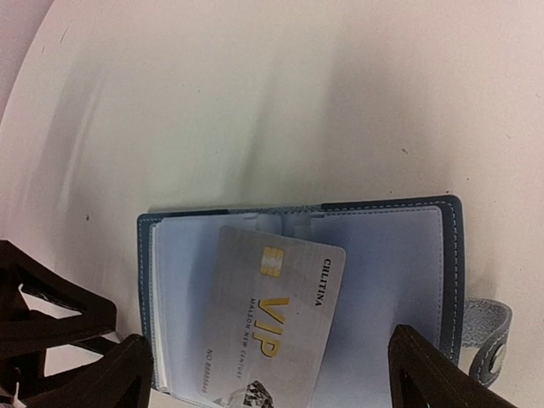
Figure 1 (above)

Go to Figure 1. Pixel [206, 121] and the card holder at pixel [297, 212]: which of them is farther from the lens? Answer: Pixel [206, 121] is farther.
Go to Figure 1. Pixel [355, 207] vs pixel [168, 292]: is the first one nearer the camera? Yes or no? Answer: Yes.
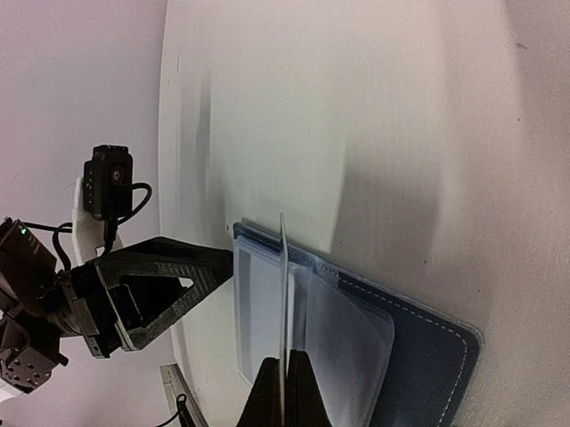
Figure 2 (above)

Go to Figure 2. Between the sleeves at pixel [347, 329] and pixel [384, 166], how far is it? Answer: Close to 6 centimeters.
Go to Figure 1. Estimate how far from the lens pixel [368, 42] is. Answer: Approximately 12 centimeters.
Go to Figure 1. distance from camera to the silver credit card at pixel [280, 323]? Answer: Estimated at 11 centimeters.
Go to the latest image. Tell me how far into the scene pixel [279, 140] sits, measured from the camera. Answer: It's roughly 15 centimeters from the lens.
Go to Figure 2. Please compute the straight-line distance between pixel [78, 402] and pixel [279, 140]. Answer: Straight line: 70 centimeters.
